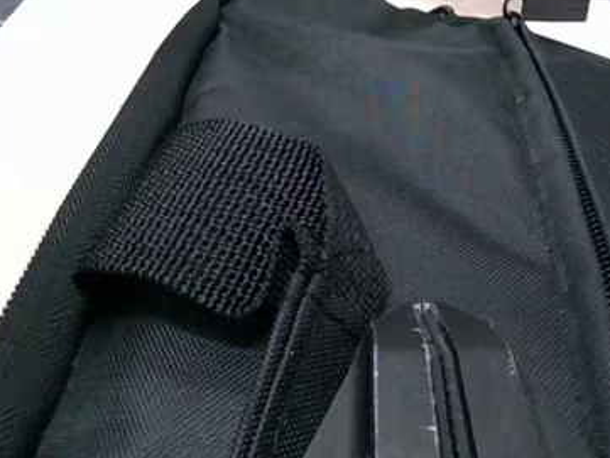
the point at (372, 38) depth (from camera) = 16.3 centimetres.
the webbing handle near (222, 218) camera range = 10.0 centimetres.
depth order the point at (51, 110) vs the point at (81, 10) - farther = The point at (81, 10).
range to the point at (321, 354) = 8.8 centimetres.
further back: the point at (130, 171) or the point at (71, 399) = The point at (130, 171).
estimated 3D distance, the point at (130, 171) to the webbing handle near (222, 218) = 2.9 centimetres.
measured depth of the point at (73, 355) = 10.0 centimetres.
